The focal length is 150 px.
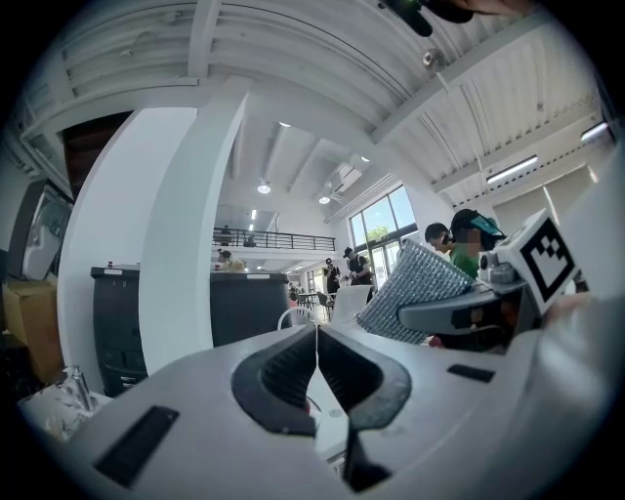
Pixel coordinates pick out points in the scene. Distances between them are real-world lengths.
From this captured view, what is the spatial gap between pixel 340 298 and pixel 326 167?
5451mm

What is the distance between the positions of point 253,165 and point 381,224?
18.203 feet

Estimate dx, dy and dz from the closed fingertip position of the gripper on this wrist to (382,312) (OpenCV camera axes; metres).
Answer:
(0.075, 0.024, 0.052)

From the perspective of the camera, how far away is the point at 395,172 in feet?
5.865

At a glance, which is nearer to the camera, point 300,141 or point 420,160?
point 420,160

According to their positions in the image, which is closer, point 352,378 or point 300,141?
point 352,378

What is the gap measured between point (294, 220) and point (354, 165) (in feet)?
11.736

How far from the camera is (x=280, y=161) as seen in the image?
16.123ft

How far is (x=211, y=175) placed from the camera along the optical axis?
19.57 inches

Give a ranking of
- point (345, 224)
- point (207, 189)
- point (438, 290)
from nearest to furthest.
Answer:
point (438, 290), point (207, 189), point (345, 224)

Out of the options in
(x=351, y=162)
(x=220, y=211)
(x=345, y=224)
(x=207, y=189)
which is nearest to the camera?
(x=207, y=189)

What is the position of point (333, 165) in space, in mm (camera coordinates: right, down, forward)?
(747, -3283, 5195)

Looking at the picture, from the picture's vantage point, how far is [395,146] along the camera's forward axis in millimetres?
1660

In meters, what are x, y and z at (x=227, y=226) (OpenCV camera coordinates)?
(-3.926, -1.088, 6.009)

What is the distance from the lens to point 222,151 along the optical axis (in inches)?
22.24

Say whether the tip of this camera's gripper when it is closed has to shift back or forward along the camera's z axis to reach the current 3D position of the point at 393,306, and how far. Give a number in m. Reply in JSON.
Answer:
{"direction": "forward", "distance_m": 0.046}

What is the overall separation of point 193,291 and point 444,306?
0.587 metres

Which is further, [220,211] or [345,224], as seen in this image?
[345,224]

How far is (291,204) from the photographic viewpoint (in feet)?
21.879

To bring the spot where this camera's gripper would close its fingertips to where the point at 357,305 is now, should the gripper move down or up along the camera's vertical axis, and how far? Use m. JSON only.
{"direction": "down", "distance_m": 0.476}

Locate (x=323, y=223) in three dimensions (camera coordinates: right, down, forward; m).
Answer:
(0.501, -1.417, 7.581)

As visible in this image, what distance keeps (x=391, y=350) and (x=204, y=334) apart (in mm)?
655

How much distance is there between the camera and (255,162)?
15.788ft

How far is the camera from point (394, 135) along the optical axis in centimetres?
131.0

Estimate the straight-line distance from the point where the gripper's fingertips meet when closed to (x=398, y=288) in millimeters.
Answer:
104

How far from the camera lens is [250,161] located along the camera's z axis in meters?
4.717

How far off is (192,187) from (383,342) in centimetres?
70.3
